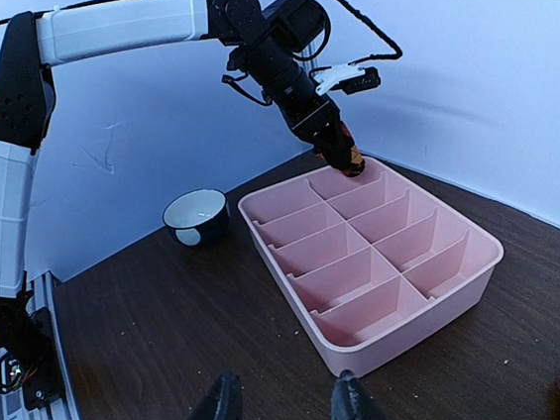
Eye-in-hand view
the pink tray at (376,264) offset from the jaw tips along pointing direction	27.0 centimeters.
the pink tray lateral displacement from the jaws	11.3 centimeters to the right.
